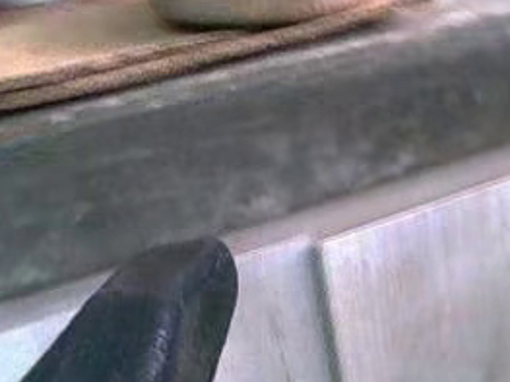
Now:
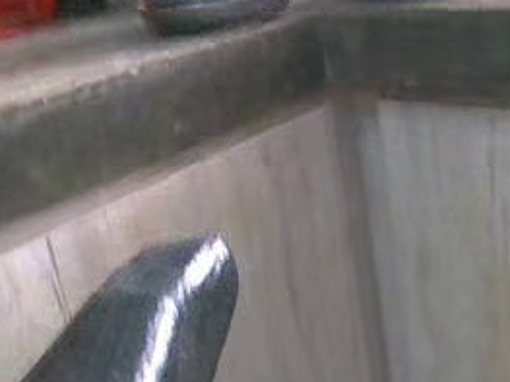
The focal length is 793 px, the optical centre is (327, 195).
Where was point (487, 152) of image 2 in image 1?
out of view
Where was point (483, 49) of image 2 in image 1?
out of view
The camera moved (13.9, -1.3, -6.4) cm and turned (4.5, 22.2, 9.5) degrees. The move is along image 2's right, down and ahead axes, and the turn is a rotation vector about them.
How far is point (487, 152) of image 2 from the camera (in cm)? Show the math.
Same point in image 1: out of view, so can't triangulate
Estimated depth ~ 70.8 cm
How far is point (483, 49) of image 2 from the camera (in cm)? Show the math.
Same point in image 1: out of view, so can't triangulate
Estimated depth ~ 64.4 cm
